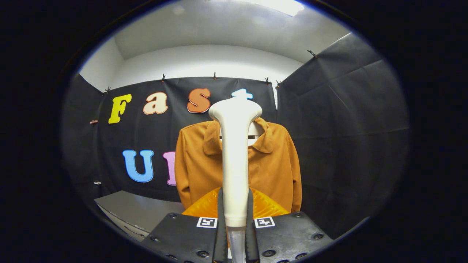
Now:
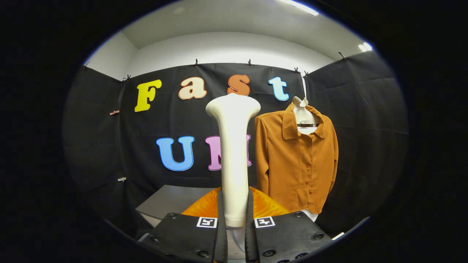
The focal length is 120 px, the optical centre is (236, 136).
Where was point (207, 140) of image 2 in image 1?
[164, 155]
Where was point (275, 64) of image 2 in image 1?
[243, 76]
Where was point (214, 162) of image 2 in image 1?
[171, 176]
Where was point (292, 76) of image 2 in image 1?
[261, 87]
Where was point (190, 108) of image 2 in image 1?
[152, 123]
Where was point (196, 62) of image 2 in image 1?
[163, 77]
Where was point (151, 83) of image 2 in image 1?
[124, 97]
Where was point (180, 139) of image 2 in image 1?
[141, 152]
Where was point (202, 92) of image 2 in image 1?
[163, 108]
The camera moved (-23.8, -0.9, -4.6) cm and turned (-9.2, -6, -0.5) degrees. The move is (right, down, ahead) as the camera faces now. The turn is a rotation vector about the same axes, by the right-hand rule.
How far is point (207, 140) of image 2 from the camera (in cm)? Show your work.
In image 1: (164, 155)
Lens distortion: too large to triangulate
Depth by eye ≈ 90.7 cm
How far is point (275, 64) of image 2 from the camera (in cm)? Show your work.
In image 1: (243, 76)
Lens distortion: too large to triangulate
Depth by eye ≈ 104.5 cm
